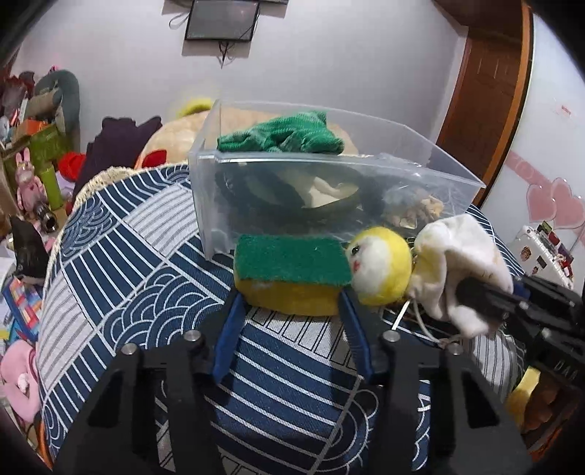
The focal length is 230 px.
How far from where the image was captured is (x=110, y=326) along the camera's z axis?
0.097 meters

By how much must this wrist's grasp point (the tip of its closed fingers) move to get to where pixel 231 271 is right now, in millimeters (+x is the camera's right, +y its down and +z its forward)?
(-40, -12, 13)

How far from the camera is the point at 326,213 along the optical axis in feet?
0.480

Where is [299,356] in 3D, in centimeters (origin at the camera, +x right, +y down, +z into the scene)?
(0.4, 6.6, 11.2)

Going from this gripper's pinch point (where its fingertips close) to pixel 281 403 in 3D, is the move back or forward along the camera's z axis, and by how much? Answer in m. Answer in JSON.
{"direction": "back", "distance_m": 0.039}

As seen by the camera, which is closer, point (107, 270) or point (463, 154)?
point (107, 270)

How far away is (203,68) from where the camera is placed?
1000 millimetres

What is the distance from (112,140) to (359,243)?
68.8 cm

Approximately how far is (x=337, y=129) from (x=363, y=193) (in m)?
0.170

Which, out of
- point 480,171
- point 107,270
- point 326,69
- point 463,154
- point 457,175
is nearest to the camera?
point 107,270

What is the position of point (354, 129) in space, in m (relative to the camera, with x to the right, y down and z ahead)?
(0.082, -0.143, 0.270)

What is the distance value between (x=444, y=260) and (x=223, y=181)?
5.04 inches

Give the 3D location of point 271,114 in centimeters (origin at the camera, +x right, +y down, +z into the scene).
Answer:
(-2.5, -14.3, 23.6)

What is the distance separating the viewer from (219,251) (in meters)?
0.152

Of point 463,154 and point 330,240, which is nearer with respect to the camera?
point 330,240

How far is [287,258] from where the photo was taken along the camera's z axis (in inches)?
4.61

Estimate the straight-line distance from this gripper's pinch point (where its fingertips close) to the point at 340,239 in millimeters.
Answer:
64

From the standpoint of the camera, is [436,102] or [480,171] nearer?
[480,171]

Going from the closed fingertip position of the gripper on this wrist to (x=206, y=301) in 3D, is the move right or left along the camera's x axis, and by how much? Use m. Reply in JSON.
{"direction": "left", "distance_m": 0.053}

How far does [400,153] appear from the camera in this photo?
0.943 feet

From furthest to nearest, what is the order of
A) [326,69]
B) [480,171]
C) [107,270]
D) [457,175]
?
[480,171], [326,69], [457,175], [107,270]

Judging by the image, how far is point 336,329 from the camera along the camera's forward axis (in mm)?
125

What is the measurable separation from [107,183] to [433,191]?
355 mm

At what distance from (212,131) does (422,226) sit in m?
0.199

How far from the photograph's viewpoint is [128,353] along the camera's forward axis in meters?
0.057

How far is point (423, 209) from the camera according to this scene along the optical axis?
0.552 feet

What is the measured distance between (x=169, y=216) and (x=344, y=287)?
6.05 inches
